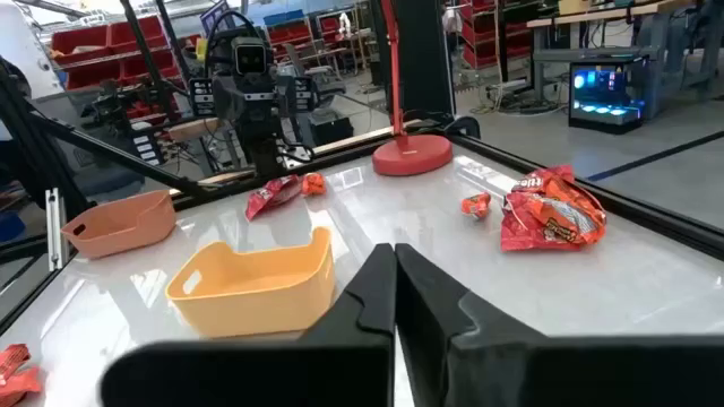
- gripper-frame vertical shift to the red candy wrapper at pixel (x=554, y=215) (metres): down 0.087
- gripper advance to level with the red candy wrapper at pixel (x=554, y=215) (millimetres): 250
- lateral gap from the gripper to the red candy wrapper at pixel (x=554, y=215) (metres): right 0.187
